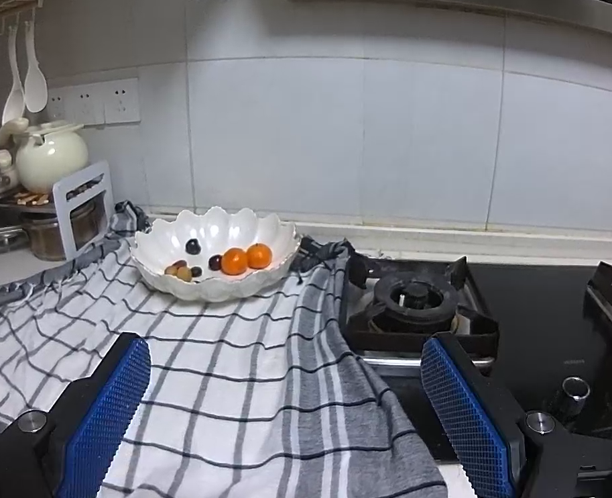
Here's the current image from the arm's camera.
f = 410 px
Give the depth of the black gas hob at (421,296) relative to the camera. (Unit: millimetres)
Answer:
About 547 millimetres
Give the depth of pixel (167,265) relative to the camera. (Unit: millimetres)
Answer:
About 696 millimetres
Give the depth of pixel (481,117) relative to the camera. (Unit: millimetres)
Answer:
About 683 millimetres
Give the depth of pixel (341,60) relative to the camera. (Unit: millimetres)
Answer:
About 671 millimetres
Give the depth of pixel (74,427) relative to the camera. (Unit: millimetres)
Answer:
About 74 millimetres
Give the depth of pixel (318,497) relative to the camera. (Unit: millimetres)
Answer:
About 323 millimetres
